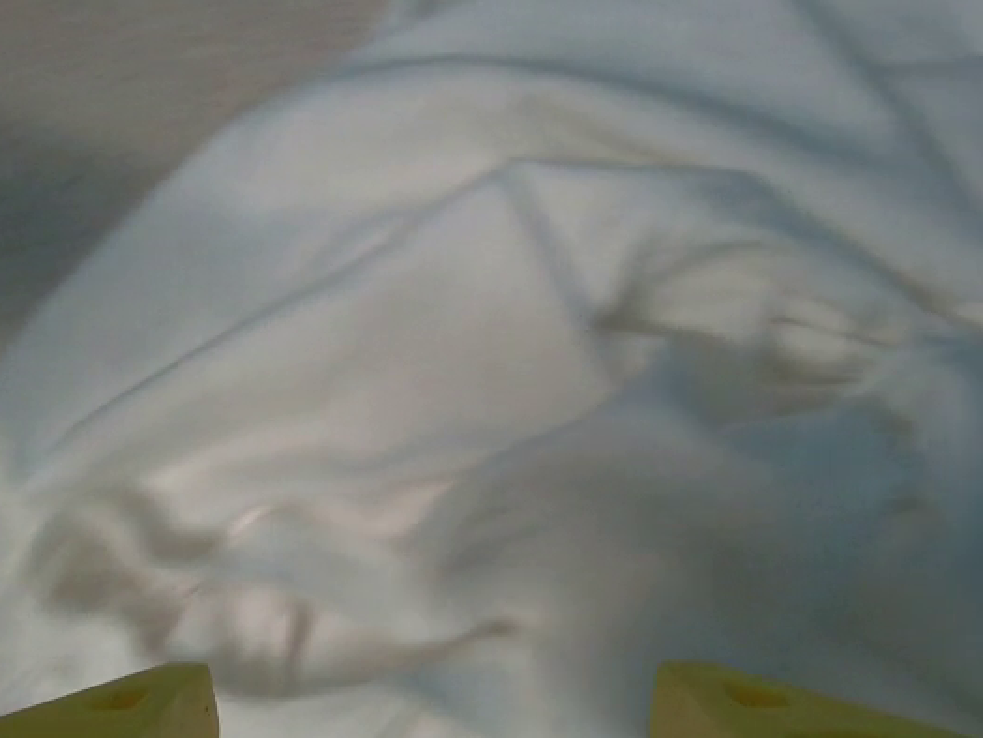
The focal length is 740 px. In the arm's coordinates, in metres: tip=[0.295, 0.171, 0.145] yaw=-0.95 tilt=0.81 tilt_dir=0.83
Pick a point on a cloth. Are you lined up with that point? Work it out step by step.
Cloth: pixel (560, 353)
Where the gripper would land if it went straight down: (515, 689)
Offset right in the image ≈ 0.017 m
Offset up in the image ≈ 0.082 m
Image right, in the arm's axes = (cos(yaw), sin(yaw)) = (cos(-0.95), sin(-0.95)) = (0.582, -0.813)
Image up, in the arm's axes = (-sin(yaw), cos(yaw)) = (0.813, 0.582)
Move = offset right × image right + offset up × image up = 0.017 × (0.582, -0.813) + 0.082 × (0.813, 0.582) = (0.077, 0.034) m
Goal = tip + move = (0.295, 0.171) + (0.077, 0.034) = (0.372, 0.205) m
Length of the move = √(0.077² + 0.034²) = 0.084 m
Lined up (within 0.02 m)? 0.084 ≥ 0.02, so no
